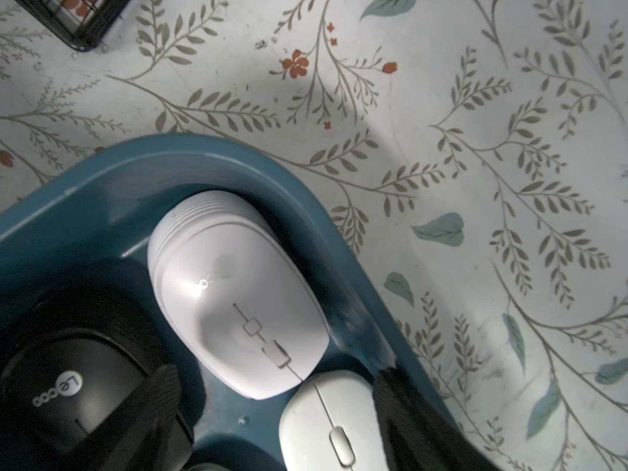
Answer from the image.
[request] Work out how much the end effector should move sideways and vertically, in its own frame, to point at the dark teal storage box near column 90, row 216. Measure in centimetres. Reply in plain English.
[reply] To center the dark teal storage box near column 90, row 216 on the tool axis, the gripper moves 6.5 centimetres to the left and 5.2 centimetres up.
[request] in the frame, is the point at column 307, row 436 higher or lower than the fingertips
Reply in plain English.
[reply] In the frame, the point at column 307, row 436 appears lower than the fingertips.
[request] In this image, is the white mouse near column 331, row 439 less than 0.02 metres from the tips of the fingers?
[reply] No
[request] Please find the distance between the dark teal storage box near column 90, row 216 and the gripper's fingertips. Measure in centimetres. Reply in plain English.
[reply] Right now, the dark teal storage box near column 90, row 216 is 8.5 centimetres from the gripper tips.
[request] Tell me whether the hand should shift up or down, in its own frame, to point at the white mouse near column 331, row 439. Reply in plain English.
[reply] For pointing at the white mouse near column 331, row 439, the required vertical shift in the end effector's frame is down.
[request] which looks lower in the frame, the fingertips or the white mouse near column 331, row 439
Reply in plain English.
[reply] In the frame, the white mouse near column 331, row 439 appears lower than the fingertips.
